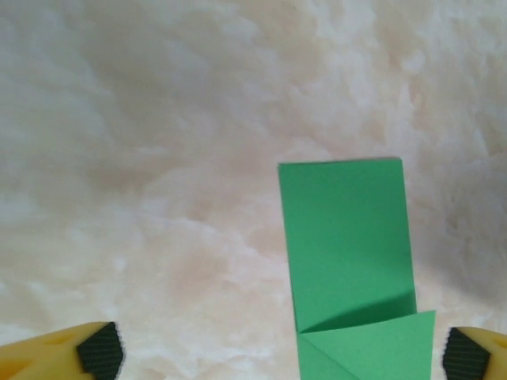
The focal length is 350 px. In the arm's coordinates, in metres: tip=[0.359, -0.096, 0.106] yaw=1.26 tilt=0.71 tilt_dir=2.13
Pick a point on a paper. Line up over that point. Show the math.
Paper: at (363, 338)
Spot straight below the gripper: (190, 293)
Gap right in the picture ≈ 0.110 m
Gap up in the picture ≈ -0.036 m
Picture right, in the arm's axes = (cos(yaw), sin(yaw)) = (cos(1.26), sin(1.26)) = (0.306, 0.952)
Picture up, in the arm's axes = (-sin(yaw), cos(yaw)) = (-0.952, 0.306)
Move = gap right × picture right + gap up × picture up = 0.110 × (0.306, 0.952) + (-0.036) × (-0.952, 0.306) = (0.068, 0.094) m
Goal = tip + move = (0.359, -0.096) + (0.068, 0.094) = (0.427, -0.002) m
Distance to move = √(0.068² + 0.094²) = 0.116 m
Lined up already (within 0.02 m)? 0.116 ≥ 0.02, so no
